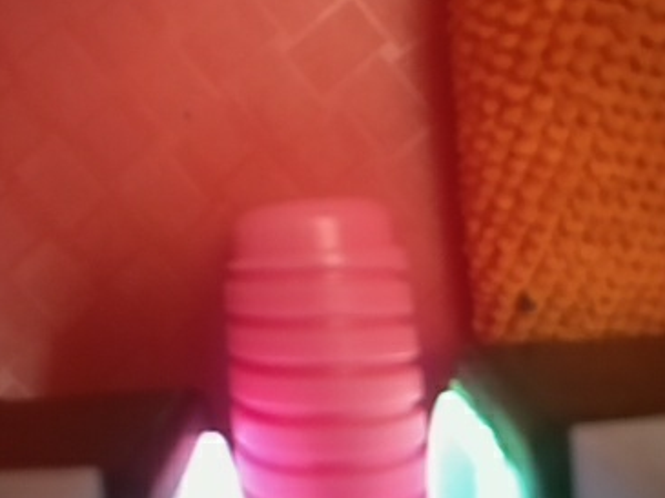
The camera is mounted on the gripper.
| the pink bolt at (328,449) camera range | 5.9cm |
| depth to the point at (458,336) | 6.8cm |
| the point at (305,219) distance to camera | 6.2cm |
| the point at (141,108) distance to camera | 6.3cm |
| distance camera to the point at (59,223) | 6.4cm |
